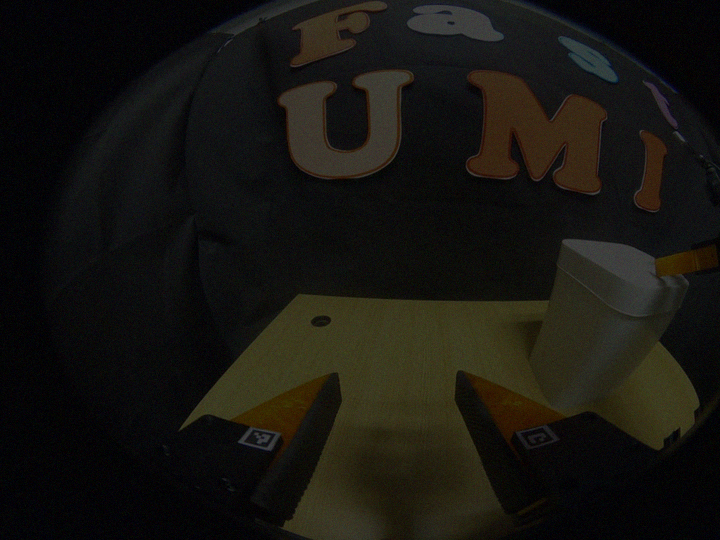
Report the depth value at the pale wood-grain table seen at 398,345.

It's about 21.4in away.

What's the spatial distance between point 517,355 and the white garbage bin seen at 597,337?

Roughly 11.0in in a straight line.

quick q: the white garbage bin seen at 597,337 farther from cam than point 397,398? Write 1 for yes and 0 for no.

0

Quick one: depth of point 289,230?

25.5in.

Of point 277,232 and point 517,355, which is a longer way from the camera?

Point 277,232 sits farther back.

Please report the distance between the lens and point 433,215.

The camera is 21.2in from point 433,215.

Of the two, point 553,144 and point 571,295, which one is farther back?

Point 553,144 lies farther out.

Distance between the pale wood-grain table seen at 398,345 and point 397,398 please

About 6.8in.

